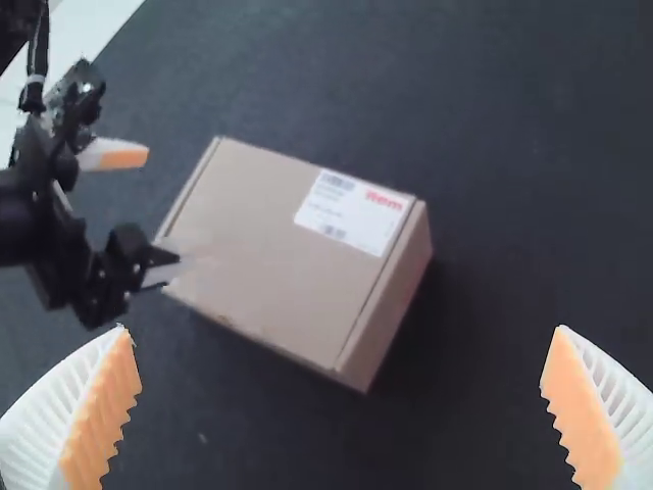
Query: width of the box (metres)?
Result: Something like 0.130 m.
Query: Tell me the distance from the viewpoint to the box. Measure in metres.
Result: About 0.373 m.
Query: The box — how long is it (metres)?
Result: 0.193 m.
